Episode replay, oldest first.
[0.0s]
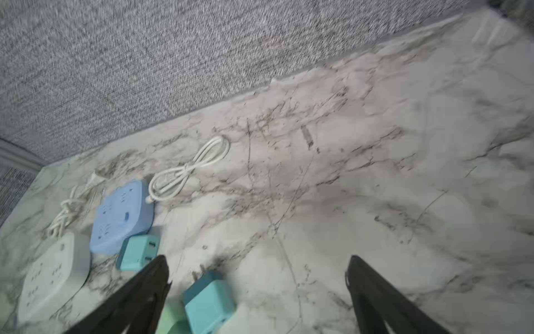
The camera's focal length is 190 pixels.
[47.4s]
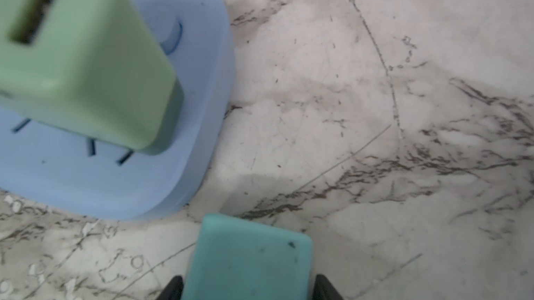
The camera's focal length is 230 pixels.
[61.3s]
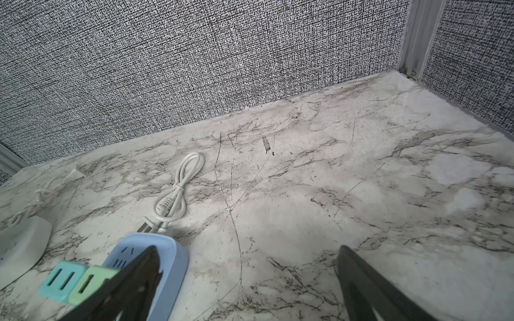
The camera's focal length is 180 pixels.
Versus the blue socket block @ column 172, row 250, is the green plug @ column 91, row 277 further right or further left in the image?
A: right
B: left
B
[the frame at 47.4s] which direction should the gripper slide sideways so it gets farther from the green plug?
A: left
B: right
B
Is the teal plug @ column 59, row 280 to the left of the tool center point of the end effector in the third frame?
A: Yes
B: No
A
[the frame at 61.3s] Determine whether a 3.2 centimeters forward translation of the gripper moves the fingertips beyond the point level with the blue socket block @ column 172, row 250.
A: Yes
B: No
B
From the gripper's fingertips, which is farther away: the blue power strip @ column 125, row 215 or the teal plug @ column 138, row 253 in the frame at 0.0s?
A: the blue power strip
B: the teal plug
A
